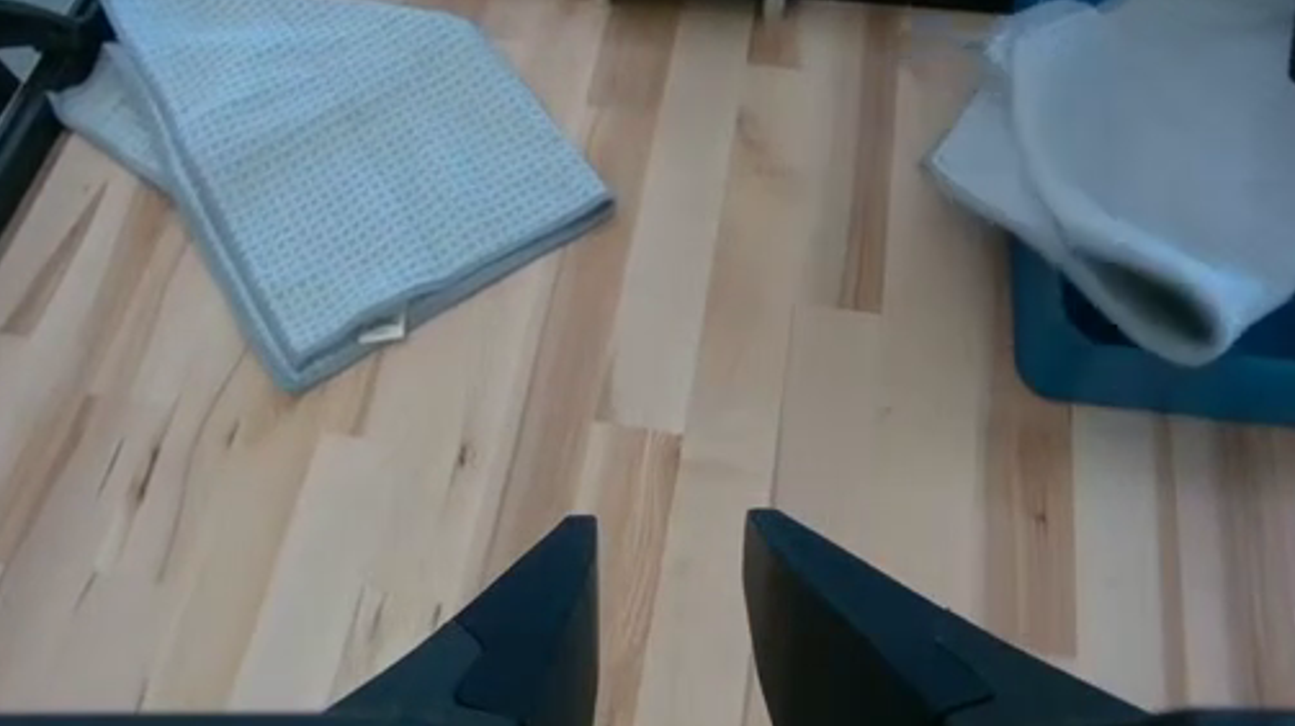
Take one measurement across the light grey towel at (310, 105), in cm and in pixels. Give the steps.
True span ~ 18.9 cm
Endpoints: (181, 212), (426, 11)
Apparent span = sqrt((426 - 181)**2 + (212 - 11)**2) = 317 px
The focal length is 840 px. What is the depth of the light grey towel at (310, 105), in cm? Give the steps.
Depth = focal length * true span / apparent span = 840 * 18.9 / 317 = 50.1 cm
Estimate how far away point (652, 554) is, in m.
0.38
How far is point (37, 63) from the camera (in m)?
0.51
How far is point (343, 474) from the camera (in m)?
0.40
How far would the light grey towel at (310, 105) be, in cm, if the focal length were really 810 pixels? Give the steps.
Depth = focal length * true span / apparent span = 810 * 18.9 / 317 = 48.3 cm
